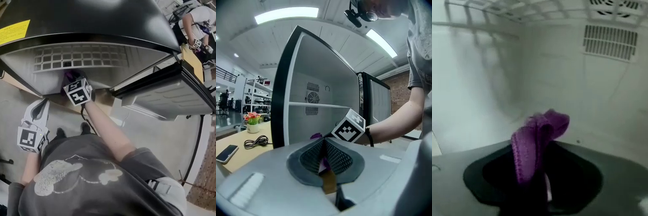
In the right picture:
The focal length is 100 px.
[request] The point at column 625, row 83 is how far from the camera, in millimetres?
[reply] 128mm
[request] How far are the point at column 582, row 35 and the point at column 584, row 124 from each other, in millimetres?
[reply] 164mm
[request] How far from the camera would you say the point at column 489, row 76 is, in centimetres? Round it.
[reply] 16cm
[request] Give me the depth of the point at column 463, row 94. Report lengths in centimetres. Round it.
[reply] 13cm
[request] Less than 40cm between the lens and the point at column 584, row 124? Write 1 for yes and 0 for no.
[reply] 1
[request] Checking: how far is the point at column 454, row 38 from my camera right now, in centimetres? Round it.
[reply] 9cm
